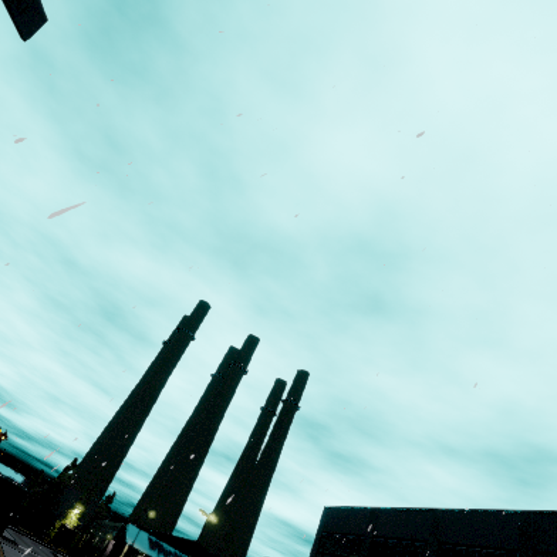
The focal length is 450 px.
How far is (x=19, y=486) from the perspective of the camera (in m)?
27.2

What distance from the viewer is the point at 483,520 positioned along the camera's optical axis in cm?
3419

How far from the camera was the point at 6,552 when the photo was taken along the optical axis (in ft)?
133

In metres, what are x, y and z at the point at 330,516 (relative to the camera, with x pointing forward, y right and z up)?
(49.93, 5.64, -23.98)

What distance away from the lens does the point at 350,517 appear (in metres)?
47.1

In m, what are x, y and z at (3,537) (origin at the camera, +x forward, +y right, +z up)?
(60.68, -33.01, -30.72)

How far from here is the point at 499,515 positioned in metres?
33.4

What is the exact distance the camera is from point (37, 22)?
11.1 ft

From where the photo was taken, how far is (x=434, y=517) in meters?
37.9

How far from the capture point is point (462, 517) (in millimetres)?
35875

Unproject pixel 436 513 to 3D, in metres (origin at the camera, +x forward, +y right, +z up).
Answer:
(37.89, 12.73, -18.16)

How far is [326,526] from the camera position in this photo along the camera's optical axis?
49.6 m
